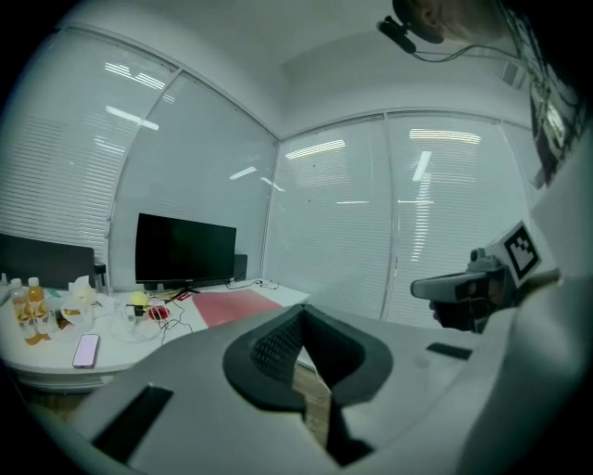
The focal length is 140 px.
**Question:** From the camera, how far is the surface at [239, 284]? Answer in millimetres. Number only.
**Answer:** 1112

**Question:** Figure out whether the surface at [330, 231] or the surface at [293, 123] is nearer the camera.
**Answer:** surface at [330, 231]

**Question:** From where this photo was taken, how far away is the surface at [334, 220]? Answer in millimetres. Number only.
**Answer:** 1077

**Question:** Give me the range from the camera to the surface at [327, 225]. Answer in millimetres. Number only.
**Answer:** 1100

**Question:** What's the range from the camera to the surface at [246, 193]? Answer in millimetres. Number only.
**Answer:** 1212

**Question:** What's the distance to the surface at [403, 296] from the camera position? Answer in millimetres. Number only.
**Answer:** 766

